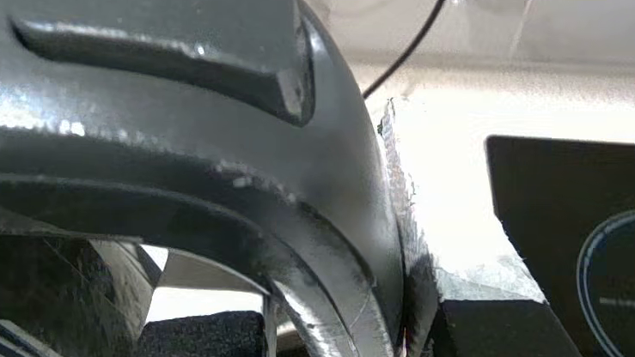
Q1. Give me the depth of the surface at (523, 14).
A1. 56.8 cm

Q2. Depth reading at the surface at (572, 111)?
A2. 63.6 cm

Q3. How far into the scene is the surface at (619, 56), counting from the camera?
A3. 60.1 cm

Q4. please estimate depth for the surface at (491, 99)
A4. 64.0 cm

